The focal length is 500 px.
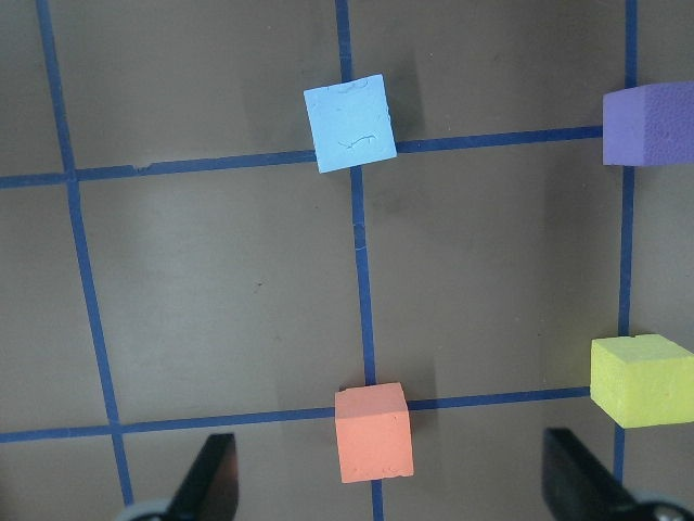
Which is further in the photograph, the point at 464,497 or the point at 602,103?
the point at 464,497

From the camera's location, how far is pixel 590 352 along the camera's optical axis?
471 millimetres

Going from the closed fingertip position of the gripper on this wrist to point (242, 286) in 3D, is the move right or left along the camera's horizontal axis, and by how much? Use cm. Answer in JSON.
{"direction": "left", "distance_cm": 11.1}

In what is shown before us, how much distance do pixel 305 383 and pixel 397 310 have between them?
0.111 m

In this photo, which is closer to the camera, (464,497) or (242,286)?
(242,286)

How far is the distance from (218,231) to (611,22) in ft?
1.238

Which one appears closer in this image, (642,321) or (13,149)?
(13,149)

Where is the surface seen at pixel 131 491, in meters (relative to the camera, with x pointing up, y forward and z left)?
(-0.230, 0.492, 0.218)

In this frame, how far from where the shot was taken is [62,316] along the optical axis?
1.496 feet

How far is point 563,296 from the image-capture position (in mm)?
461

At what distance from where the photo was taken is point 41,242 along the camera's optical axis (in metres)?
0.443

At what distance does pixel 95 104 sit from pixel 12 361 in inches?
9.87

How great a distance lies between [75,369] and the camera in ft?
1.529

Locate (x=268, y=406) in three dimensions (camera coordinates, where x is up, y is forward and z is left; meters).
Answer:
(-0.142, 0.476, 0.081)

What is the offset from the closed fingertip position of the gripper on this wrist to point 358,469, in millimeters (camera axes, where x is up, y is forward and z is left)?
(-119, 264, 7)

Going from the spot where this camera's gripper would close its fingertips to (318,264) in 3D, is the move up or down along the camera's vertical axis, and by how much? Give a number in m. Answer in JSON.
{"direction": "up", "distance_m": 0.054}

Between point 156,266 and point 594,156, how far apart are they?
399 mm

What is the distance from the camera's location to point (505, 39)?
417 millimetres

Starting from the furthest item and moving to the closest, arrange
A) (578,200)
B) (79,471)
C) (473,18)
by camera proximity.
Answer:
(79,471) → (578,200) → (473,18)

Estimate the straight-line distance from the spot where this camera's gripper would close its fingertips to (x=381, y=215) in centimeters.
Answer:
30.1

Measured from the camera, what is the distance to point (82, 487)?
1.608ft

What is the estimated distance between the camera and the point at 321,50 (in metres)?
0.417

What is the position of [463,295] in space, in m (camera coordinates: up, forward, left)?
(-0.035, 0.459, -0.101)

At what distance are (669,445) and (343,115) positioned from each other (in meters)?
0.448

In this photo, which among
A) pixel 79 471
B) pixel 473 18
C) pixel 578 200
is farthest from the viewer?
pixel 79 471

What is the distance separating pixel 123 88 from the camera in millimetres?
420

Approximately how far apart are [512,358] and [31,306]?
0.445 m
